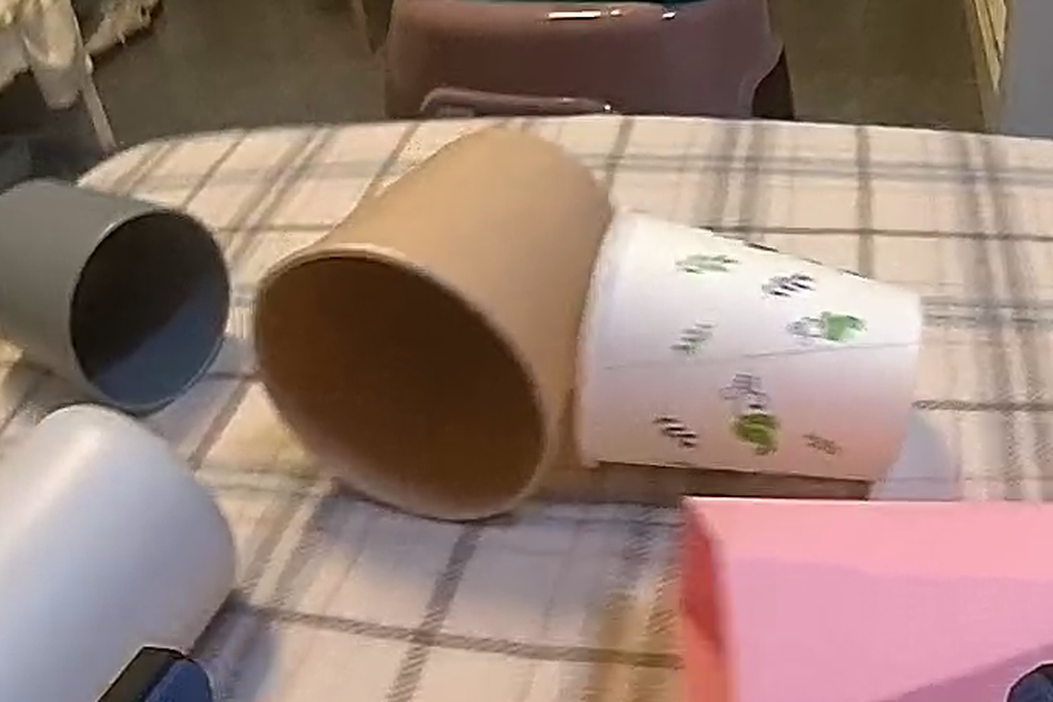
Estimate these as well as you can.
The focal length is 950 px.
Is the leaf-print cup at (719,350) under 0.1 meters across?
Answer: Yes
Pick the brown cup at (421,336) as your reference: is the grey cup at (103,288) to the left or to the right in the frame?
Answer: Left
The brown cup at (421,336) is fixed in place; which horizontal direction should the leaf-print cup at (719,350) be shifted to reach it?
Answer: Left
